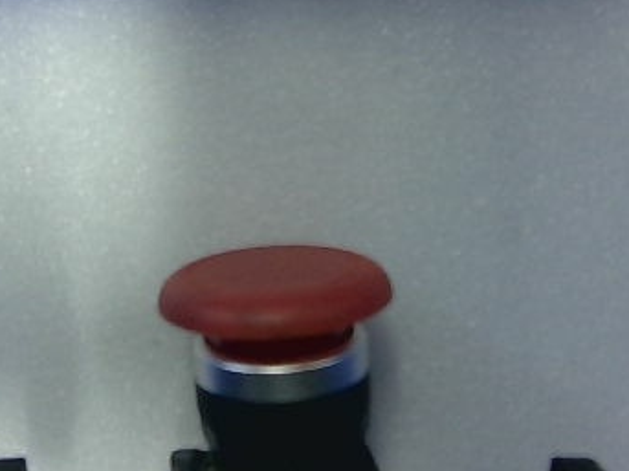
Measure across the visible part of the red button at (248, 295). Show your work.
Actual span: about 3.9 cm
Opposite edges: (160, 295), (391, 295)
Span in the image = 391 - 160 = 231 px
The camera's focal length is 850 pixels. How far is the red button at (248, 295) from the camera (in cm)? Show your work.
Distance from the camera = focal length * actual span / span in the image = 850 * 3.9 / 231 = 14.4 cm
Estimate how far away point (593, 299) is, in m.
0.161
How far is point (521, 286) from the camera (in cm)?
16.2
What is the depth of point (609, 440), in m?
0.164
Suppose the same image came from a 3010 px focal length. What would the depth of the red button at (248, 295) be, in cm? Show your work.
Distance from the camera = focal length * actual span / span in the image = 3010 * 3.9 / 231 = 50.8 cm
